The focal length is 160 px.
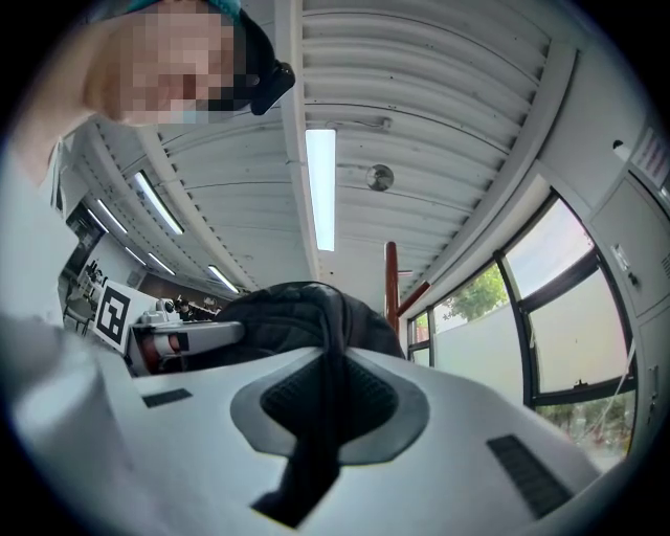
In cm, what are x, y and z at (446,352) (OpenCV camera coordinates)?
(180.9, 139.3, 211.7)

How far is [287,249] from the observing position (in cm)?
260.6

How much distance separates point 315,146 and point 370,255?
1770 mm

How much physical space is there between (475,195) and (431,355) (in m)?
2.644

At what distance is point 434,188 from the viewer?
4.480ft

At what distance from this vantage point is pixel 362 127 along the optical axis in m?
1.045

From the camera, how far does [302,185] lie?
1.375 m

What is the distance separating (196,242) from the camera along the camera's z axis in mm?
2765

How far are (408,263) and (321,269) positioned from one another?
5.053 feet

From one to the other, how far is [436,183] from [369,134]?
0.807 metres

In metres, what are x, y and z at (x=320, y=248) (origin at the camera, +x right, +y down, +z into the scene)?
(-0.183, -0.222, 1.810)

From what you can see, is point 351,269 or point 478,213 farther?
point 351,269

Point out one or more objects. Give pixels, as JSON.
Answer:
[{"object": "backpack", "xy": [299, 310]}]

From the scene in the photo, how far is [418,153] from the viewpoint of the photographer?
112.7cm

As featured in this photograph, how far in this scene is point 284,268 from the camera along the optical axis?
3.139m

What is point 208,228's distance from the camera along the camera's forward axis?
2.384 meters

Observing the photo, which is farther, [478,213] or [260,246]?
[260,246]

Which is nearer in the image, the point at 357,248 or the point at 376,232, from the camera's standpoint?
the point at 376,232
